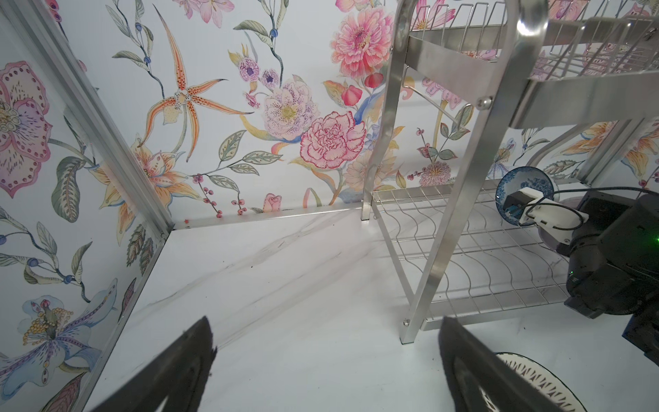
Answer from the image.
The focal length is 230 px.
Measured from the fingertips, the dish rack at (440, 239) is 17.9 centimetres away.
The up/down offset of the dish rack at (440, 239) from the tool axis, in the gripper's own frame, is 4.8 centimetres down.
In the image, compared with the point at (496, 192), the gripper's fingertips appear lower.
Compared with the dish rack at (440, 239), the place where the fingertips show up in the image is lower.
